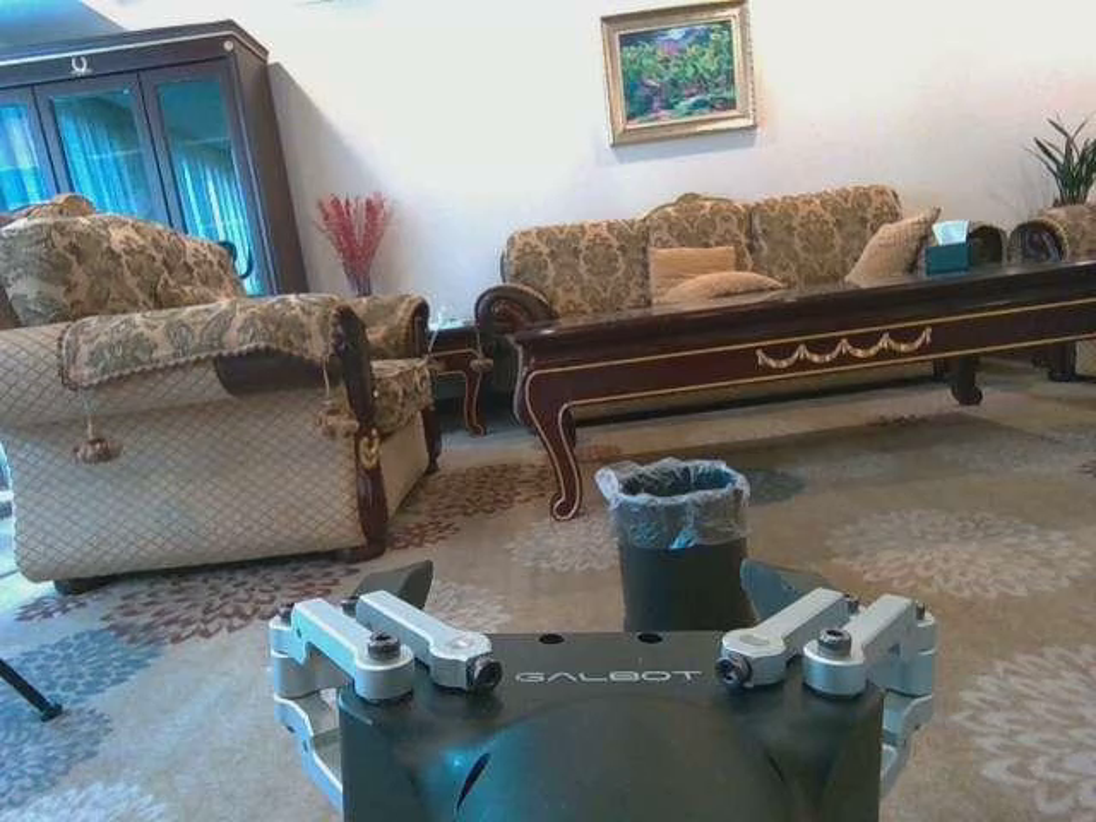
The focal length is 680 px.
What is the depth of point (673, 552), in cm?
104.7
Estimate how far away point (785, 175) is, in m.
3.712
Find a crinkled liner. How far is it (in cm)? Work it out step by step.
Location: (672, 504)
Opposite edges: (608, 503), (747, 503)
Span in pixels = 747 - 608 = 139 px
Real span: about 21.9 cm
Distance = focal length * real span / span in pixels = 680 * 21.9 / 139 = 107.1 cm
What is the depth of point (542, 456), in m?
2.559
